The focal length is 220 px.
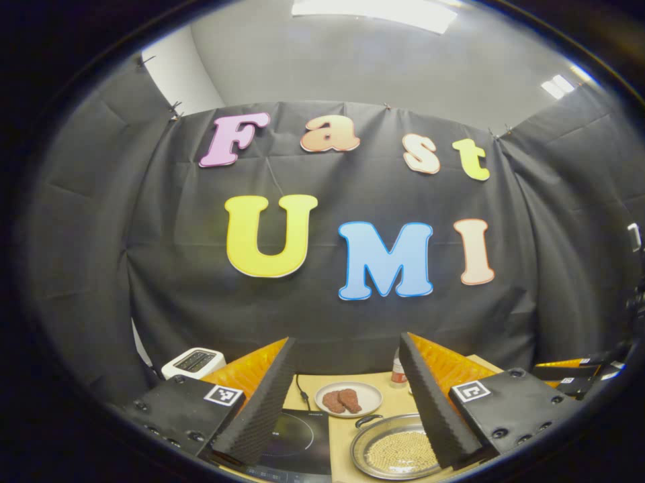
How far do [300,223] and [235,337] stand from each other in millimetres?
600

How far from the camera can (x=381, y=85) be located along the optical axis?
1.692 m

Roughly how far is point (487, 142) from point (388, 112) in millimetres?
818

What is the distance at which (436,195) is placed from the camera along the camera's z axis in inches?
36.78

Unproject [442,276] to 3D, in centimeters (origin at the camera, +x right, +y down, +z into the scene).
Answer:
(51.7, 17.1, 81.7)

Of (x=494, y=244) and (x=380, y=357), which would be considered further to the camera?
(x=494, y=244)

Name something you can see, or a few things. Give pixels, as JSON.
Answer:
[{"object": "pot", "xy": [393, 449]}, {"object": "cooktop", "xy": [302, 436]}]

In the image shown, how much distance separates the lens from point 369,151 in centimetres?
99.8

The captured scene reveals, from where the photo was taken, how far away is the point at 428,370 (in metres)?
0.083

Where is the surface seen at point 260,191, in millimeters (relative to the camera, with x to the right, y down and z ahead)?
(-280, -252, 908)

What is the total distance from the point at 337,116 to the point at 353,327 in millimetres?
1280

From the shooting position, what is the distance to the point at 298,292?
79.9 centimetres

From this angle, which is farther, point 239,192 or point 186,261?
point 239,192

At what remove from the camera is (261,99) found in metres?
2.079

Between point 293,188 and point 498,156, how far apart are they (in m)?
1.445

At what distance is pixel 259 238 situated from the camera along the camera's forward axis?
0.847 metres

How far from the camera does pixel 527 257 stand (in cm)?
80.3

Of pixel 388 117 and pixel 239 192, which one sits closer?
pixel 239 192
